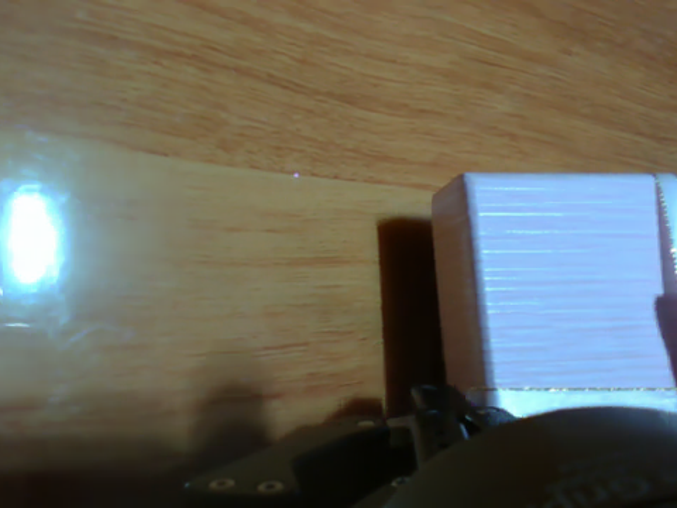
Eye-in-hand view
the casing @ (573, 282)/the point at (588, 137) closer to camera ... the casing @ (573, 282)
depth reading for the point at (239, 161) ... 21.9 centimeters
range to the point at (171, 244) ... 20.3 centimeters
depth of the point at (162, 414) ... 19.5 centimeters
